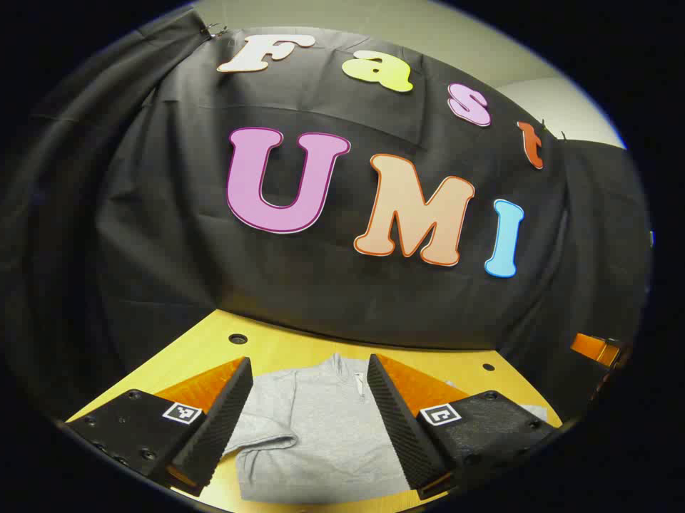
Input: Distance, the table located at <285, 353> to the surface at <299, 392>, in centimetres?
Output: roughly 14.9 centimetres
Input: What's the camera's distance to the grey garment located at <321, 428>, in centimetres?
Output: roughly 28.9 centimetres
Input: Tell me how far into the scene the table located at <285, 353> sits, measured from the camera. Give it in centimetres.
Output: roughly 51.0 centimetres
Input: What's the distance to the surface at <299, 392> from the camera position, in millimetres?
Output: roughly 378 millimetres
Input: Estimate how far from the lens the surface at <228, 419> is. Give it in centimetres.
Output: roughly 7.2 centimetres
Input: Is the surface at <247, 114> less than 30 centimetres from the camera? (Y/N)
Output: N
